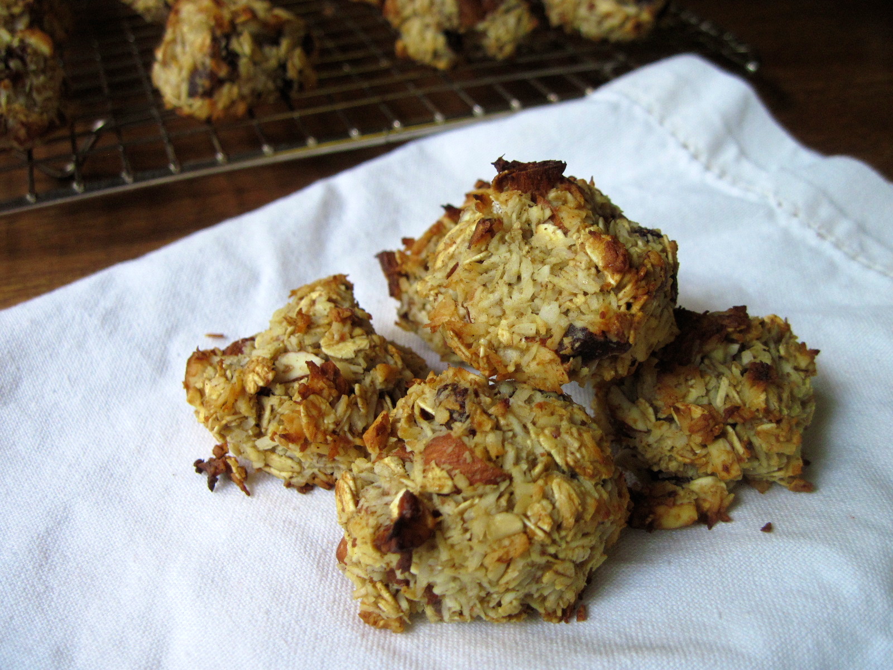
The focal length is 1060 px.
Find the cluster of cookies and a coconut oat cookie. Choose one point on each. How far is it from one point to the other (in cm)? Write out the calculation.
Cluster of cookies: pixel (511, 422), depth ≈ 17.5 cm
Coconut oat cookie: pixel (540, 281), depth ≈ 17.8 cm
Gap in the image plane ≈ 2.4 cm
Depth gap = 17.8 - 17.5 = 0.3 cm
Total distance = √(gap in the image plane² + depth gap²) = √(2.4² + 0.3²) = 2.4 cm
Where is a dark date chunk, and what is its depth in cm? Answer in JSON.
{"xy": [589, 345], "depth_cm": 17.4}
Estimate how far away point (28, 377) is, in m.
0.217
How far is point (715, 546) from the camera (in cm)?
19.0
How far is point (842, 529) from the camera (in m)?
0.192
